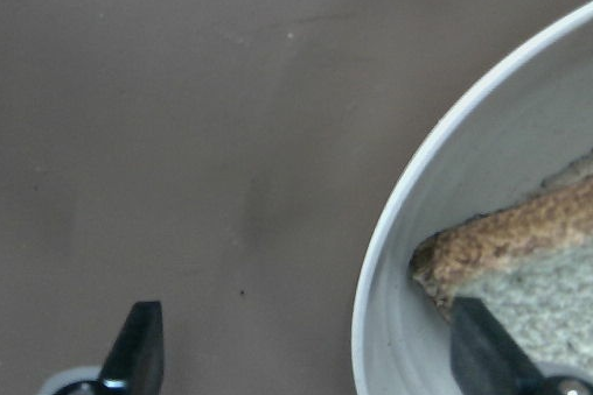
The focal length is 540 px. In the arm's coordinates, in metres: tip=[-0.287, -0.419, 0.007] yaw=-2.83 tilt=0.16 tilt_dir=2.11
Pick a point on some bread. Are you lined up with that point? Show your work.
Bread: at (545, 260)
Spot straight below the gripper: (296, 290)
Gap right in the image ≈ 0.067 m
Gap up in the image ≈ 0.020 m
Image right, in the arm's axes = (cos(yaw), sin(yaw)) = (cos(-2.83), sin(-2.83)) = (-0.952, -0.307)
Image up, in the arm's axes = (-sin(yaw), cos(yaw)) = (0.307, -0.952)
Move = gap right × image right + gap up × image up = 0.067 × (-0.952, -0.307) + 0.020 × (0.307, -0.952) = (-0.058, -0.040) m
Target = tip + move = (-0.287, -0.419) + (-0.058, -0.040) = (-0.345, -0.459) m
Distance to move = √((-0.058)² + (-0.040)²) = 0.070 m
Lined up (within 0.02 m)? 0.070 ≥ 0.02, so no
